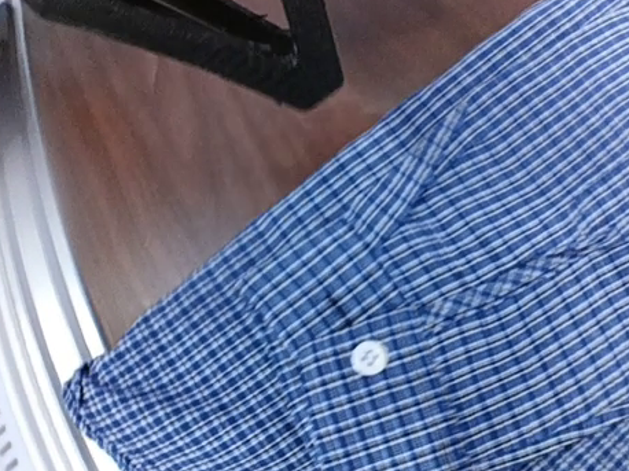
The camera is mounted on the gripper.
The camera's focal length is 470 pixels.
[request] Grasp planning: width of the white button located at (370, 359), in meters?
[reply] Looks like 0.014 m.
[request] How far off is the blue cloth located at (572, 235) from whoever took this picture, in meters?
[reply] 0.173 m or so.
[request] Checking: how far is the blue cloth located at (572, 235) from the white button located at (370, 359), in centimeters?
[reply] About 9.2 cm.
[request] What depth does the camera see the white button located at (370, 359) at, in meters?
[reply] Its depth is about 0.169 m.
